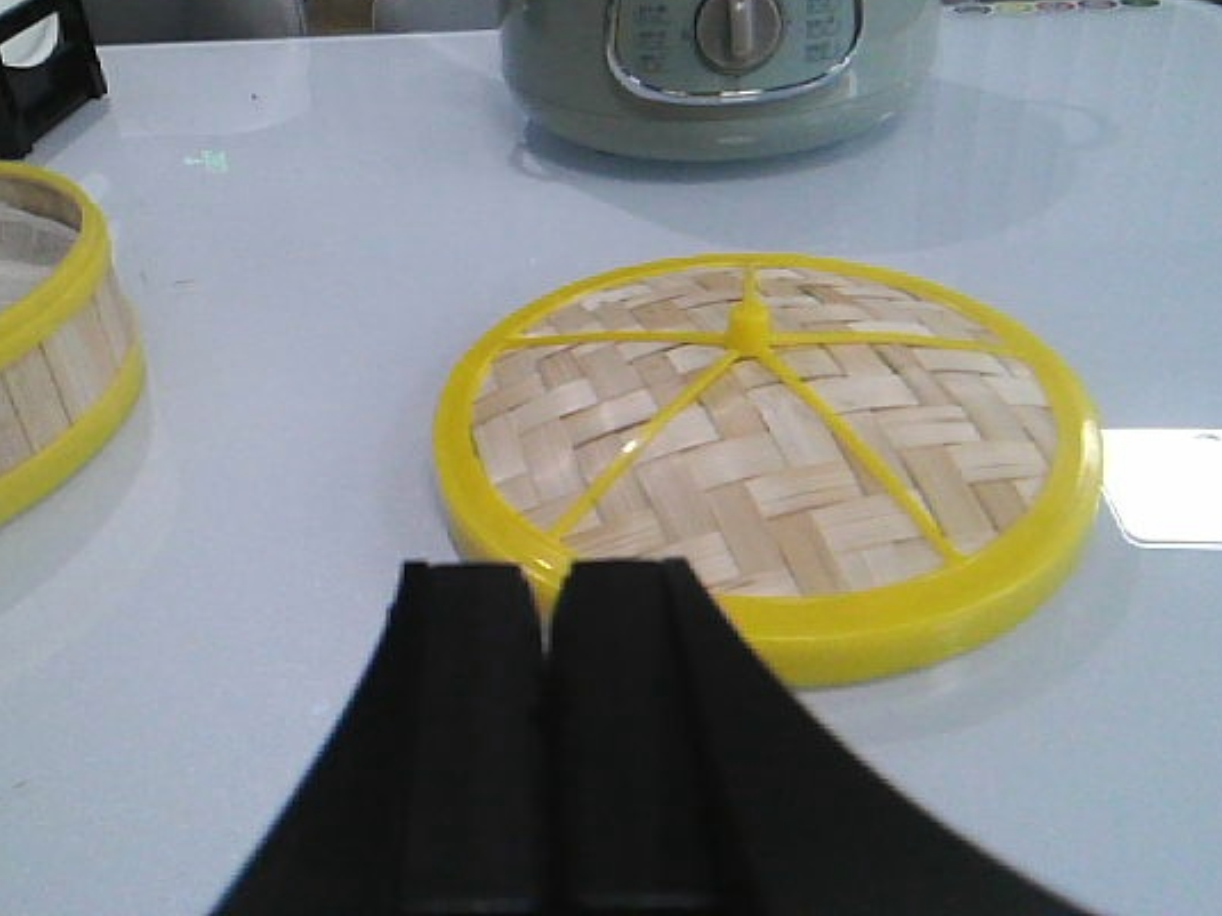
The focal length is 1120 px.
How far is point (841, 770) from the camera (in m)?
0.079
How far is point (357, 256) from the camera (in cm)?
54.6
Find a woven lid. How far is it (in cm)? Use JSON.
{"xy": [864, 453], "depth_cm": 33.7}
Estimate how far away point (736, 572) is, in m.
0.313
